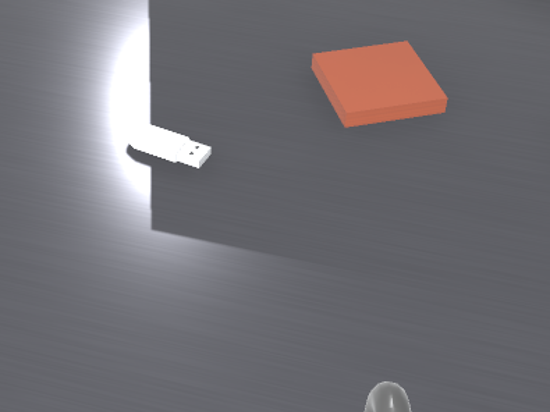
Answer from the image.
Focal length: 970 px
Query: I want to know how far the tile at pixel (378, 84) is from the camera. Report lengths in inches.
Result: 19.5
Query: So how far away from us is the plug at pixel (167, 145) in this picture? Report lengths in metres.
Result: 0.455
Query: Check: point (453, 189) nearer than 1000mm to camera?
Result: Yes
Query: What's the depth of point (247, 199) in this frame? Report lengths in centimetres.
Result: 44.0
